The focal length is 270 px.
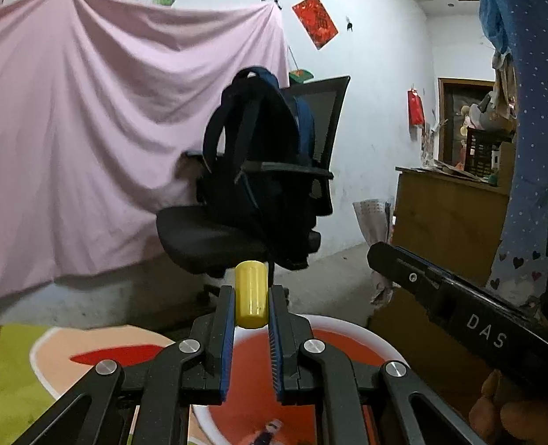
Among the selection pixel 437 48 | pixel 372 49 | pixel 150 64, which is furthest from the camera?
pixel 437 48

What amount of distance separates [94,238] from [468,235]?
1235 mm

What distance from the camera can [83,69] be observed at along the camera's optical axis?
26.03 inches

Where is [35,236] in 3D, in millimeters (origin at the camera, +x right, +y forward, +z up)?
(-833, 672, -46)

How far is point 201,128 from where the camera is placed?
1033mm

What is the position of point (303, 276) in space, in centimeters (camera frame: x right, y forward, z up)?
(17.7, 158.2, -32.0)

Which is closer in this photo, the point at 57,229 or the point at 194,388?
the point at 194,388

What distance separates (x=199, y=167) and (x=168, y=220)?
0.305m

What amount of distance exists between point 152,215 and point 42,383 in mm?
884

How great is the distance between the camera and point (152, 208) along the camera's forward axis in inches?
38.06

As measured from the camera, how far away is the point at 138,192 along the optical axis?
913 mm

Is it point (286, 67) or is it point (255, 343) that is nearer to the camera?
point (255, 343)

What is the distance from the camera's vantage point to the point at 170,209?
93.6 cm

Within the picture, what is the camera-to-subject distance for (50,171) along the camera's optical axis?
0.678 m

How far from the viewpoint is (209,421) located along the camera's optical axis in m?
0.214

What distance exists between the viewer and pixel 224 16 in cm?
93.3

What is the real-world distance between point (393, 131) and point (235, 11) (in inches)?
71.10

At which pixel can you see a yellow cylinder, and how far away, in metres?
(251,299), 0.106 metres
